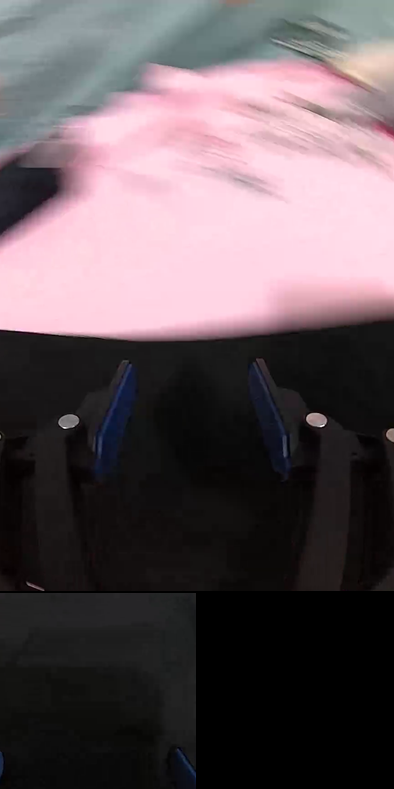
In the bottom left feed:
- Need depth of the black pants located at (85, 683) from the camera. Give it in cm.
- 12.8 centimeters
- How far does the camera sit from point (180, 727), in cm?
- 12.4 centimeters
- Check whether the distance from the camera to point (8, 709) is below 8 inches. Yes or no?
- yes
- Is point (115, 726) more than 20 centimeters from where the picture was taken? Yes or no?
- no
